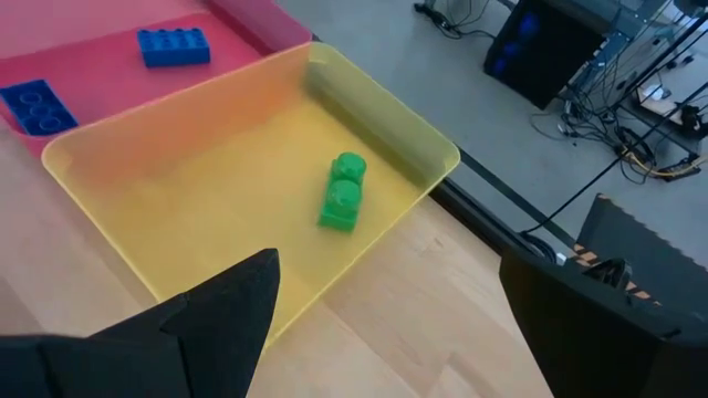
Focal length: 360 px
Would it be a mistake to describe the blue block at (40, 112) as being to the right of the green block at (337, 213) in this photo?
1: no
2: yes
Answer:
2
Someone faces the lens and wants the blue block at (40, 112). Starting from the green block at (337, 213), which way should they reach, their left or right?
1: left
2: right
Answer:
2
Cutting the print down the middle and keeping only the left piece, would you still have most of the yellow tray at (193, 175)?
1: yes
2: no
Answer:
1
